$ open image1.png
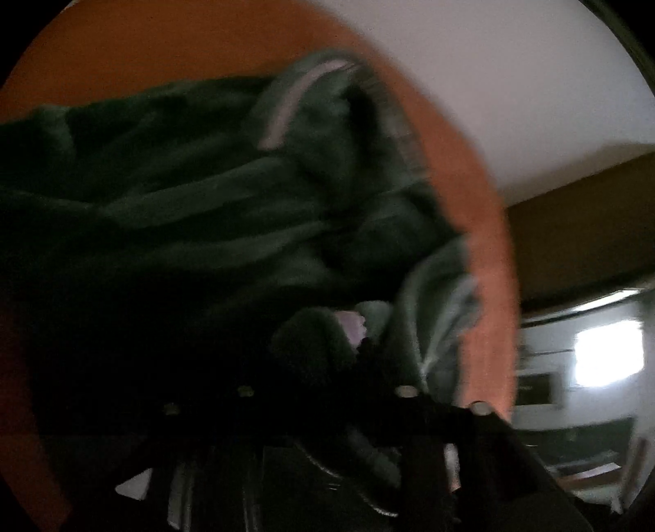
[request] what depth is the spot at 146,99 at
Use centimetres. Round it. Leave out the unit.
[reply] 13
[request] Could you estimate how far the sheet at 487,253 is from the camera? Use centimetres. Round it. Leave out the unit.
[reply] 57
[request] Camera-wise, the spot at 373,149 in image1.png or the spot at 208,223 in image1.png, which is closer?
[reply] spot at 208,223 in image1.png
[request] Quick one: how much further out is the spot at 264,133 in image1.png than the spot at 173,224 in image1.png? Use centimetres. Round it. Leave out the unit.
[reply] 5
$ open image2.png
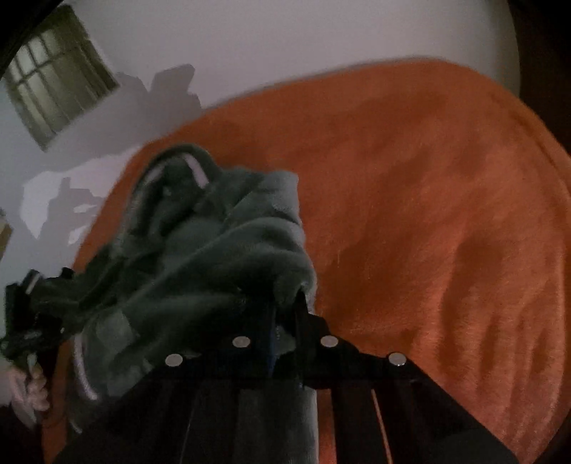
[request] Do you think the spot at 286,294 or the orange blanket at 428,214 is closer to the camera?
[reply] spot at 286,294
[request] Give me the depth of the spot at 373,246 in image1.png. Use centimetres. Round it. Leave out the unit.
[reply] 26
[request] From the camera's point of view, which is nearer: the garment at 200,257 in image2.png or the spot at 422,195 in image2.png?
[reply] garment at 200,257 in image2.png
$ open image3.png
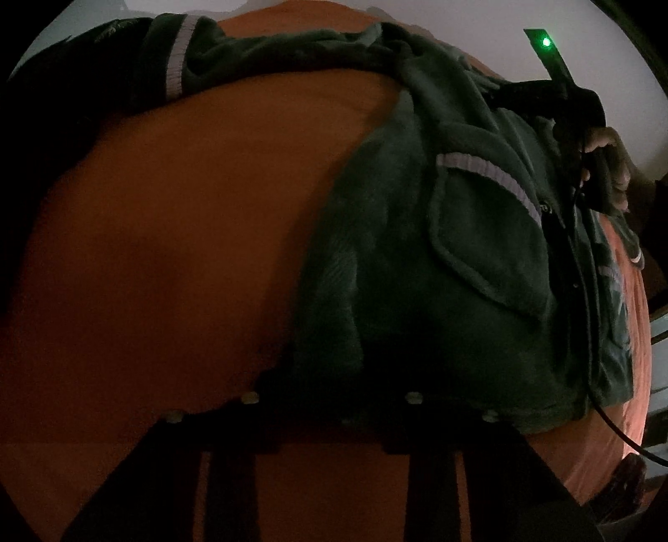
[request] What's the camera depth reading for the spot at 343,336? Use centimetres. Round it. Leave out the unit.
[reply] 11
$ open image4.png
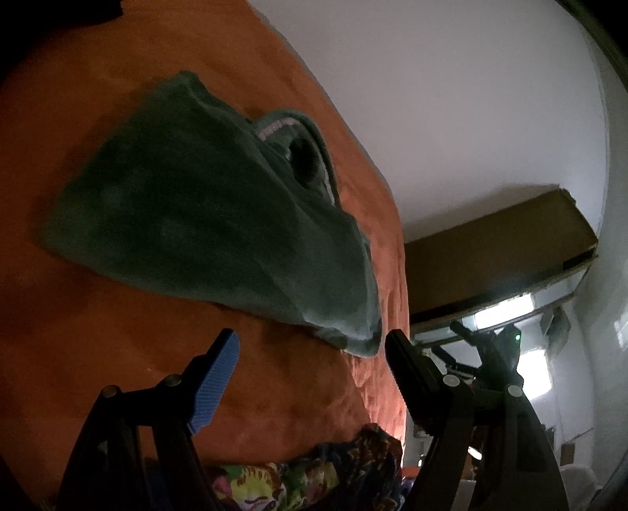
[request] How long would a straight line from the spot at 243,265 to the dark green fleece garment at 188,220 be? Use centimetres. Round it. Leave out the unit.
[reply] 7
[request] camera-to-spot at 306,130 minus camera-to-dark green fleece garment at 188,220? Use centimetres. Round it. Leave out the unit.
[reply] 30
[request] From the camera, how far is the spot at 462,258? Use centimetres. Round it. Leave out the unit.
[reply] 135
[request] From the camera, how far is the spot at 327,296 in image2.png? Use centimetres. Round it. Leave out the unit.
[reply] 19
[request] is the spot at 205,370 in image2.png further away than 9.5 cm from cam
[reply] No.
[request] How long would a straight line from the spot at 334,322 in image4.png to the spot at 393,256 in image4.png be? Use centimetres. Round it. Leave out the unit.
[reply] 71
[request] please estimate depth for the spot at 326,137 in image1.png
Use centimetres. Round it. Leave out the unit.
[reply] 25
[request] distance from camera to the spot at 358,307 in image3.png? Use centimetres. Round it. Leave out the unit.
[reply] 12
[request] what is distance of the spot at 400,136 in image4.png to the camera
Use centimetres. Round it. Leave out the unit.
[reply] 111
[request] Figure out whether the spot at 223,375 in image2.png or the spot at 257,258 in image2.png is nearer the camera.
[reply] spot at 223,375 in image2.png
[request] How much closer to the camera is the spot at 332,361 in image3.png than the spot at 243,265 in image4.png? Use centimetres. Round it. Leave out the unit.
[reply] 13
